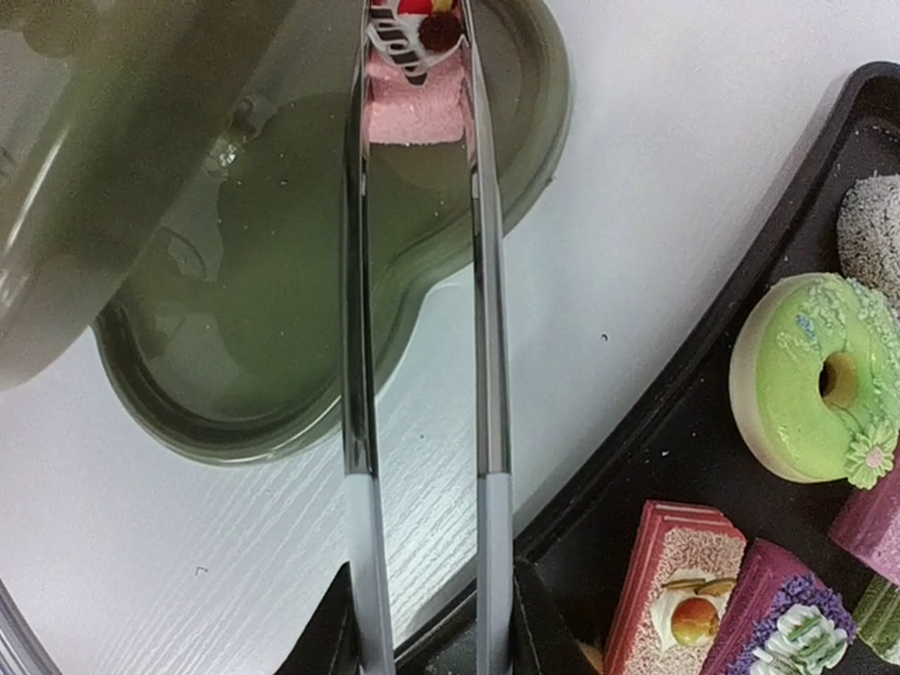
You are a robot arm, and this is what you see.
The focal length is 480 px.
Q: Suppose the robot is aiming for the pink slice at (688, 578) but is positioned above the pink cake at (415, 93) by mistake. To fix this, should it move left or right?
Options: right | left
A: right
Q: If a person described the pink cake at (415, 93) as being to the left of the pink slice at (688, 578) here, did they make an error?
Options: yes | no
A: no
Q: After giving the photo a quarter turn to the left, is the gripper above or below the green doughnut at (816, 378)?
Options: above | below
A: below
